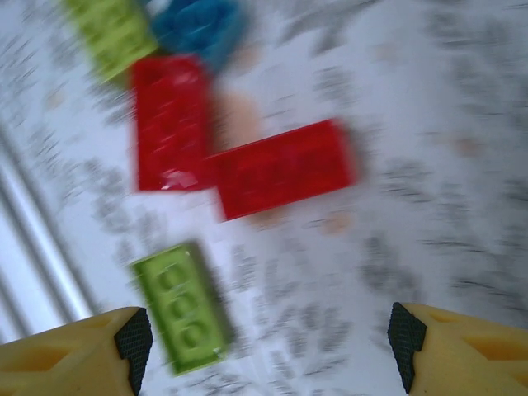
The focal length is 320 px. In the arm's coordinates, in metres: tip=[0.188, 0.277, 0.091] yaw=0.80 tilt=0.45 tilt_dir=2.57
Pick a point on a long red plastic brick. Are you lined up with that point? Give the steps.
Long red plastic brick: at (299, 164)
Going straight down, the gripper lands at: (282, 264)
Offset right in the picture ≈ 0.010 m
Offset up in the picture ≈ 0.051 m
Picture right, in the arm's axes = (cos(yaw), sin(yaw)) = (cos(0.80), sin(0.80)) = (0.697, 0.717)
Picture up, in the arm's axes = (-sin(yaw), cos(yaw)) = (-0.717, 0.697)
Move = offset right × picture right + offset up × picture up = 0.010 × (0.697, 0.717) + 0.051 × (-0.717, 0.697) = (-0.030, 0.043) m
Goal = tip + move = (0.188, 0.277) + (-0.030, 0.043) = (0.158, 0.320) m
Length of the move = √((-0.030)² + 0.043²) = 0.052 m
Lined up (within 0.02 m)? 0.052 ≥ 0.02, so no
